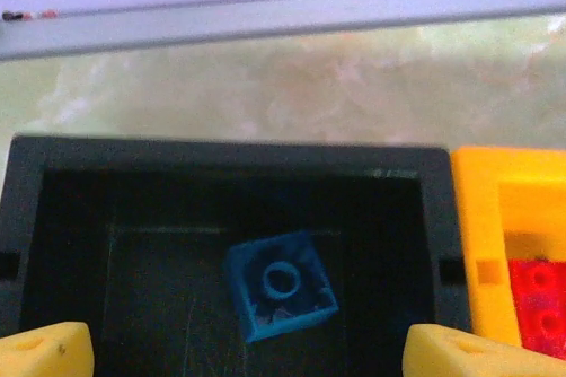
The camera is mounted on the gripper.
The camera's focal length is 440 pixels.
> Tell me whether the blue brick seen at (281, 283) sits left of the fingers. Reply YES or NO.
NO
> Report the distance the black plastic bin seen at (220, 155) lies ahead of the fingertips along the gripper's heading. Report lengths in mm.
Approx. 38 millimeters.
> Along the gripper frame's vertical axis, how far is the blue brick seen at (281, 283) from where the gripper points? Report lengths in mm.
Shift 43 millimeters down.
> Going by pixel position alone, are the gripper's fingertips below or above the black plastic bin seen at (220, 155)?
In the photo, the gripper's fingertips are below the black plastic bin seen at (220, 155).
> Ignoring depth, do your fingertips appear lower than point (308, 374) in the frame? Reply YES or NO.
NO.
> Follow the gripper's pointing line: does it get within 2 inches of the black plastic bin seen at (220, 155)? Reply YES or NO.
YES
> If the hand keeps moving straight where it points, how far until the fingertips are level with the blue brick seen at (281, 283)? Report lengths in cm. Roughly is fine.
6 centimeters more.
